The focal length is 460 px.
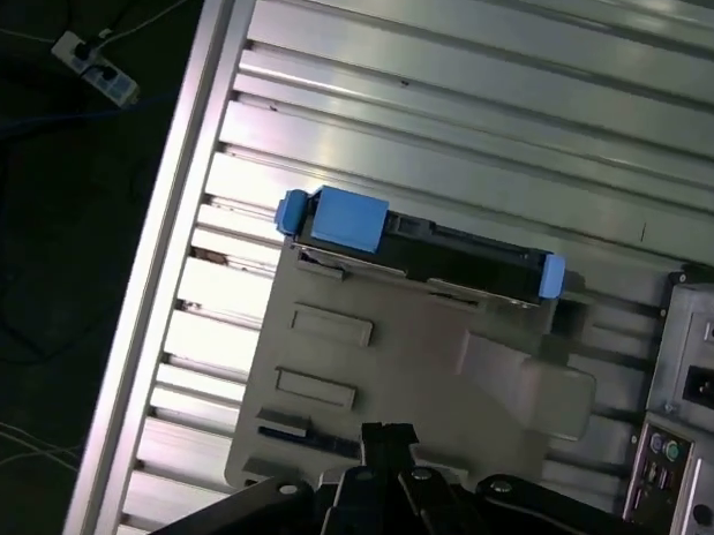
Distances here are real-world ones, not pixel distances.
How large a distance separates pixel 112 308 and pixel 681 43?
1.193 metres

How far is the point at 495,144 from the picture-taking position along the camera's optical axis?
1.105ft

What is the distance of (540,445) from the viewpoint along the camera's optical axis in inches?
12.59

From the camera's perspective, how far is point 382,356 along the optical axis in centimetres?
32.1

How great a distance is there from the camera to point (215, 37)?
0.338 m

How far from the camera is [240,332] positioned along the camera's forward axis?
330 mm

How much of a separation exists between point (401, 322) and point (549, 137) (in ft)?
0.572

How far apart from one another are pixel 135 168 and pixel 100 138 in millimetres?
117

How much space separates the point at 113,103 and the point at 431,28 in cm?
107.6

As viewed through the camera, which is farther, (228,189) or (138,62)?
(138,62)

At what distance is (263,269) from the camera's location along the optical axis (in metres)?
0.334

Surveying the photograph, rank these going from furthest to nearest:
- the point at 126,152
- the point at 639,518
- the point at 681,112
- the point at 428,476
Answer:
the point at 126,152
the point at 681,112
the point at 639,518
the point at 428,476

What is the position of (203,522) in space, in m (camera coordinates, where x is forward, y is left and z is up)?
(0.095, 0.032, -0.054)

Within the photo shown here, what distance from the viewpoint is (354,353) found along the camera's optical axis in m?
0.321

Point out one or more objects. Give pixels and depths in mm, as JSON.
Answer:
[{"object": "holder tray", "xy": [392, 356], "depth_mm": 322}]

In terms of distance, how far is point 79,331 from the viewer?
1127mm

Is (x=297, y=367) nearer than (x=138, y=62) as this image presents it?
Yes

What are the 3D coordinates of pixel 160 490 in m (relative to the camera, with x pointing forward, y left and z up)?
(0.325, 0.141, -0.161)
